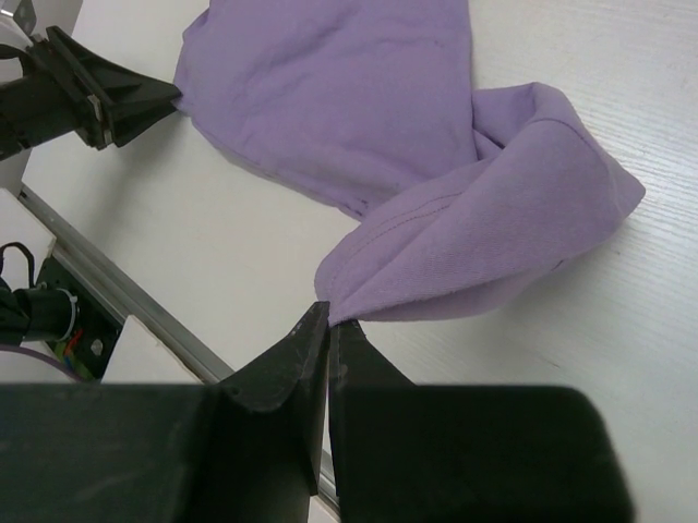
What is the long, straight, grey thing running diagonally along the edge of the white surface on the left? It is a metal rail.
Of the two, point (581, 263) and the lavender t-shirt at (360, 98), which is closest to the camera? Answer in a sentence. From the camera's viewpoint, the closer of point (581, 263) and the lavender t-shirt at (360, 98) is point (581, 263).
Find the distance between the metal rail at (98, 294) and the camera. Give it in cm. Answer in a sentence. The metal rail at (98, 294) sits 52.3 centimetres from the camera.
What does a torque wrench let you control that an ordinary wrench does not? It lets you tighten a fastener to a set amount of torque.
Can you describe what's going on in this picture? A black gripper holds a piece of purple fabric over a pale tabletop, while a second black gripper at the upper left touches another part of the fabric.
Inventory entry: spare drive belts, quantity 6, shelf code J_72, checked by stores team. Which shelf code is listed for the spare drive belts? J_72
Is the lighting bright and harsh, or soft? Soft, with faint shadows
